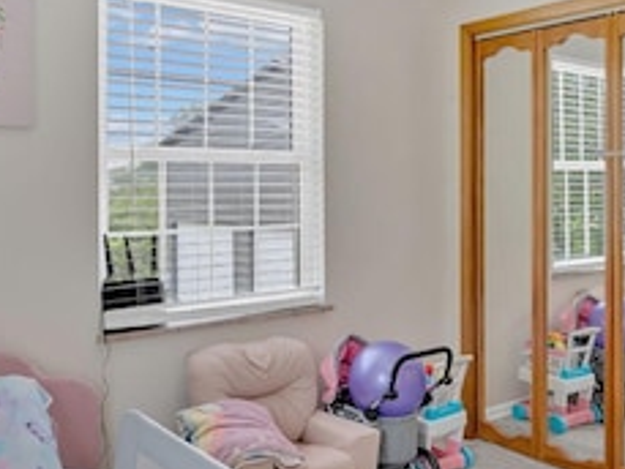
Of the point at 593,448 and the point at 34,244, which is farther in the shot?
the point at 593,448

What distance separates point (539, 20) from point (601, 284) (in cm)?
136

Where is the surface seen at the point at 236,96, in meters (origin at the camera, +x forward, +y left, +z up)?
(3.36, 0.34, 0.64)

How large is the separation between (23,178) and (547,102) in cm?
248

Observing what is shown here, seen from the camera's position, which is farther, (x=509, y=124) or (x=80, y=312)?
(x=509, y=124)

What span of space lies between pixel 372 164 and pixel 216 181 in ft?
2.91

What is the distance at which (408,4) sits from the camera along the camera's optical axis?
3.95 meters

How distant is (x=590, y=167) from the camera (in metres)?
3.47

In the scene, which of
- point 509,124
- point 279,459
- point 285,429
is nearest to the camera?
point 279,459

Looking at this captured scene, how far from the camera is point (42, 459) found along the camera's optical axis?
2.36 m

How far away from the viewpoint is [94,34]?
289 centimetres

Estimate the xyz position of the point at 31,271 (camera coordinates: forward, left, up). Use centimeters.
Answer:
(281, 103, -13)

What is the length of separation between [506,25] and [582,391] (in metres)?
1.92

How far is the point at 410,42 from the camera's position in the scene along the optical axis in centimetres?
396

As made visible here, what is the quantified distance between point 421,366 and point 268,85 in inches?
58.4

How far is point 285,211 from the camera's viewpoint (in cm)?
359

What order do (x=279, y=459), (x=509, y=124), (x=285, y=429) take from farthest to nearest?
(x=509, y=124) → (x=285, y=429) → (x=279, y=459)

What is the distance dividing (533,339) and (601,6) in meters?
1.71

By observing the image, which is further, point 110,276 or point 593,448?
point 593,448

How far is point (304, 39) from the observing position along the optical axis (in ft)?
11.7

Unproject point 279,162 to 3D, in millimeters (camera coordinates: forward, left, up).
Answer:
(3524, 145, 356)

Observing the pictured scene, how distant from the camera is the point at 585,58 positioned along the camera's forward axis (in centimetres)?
348

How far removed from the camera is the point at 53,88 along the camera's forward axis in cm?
282
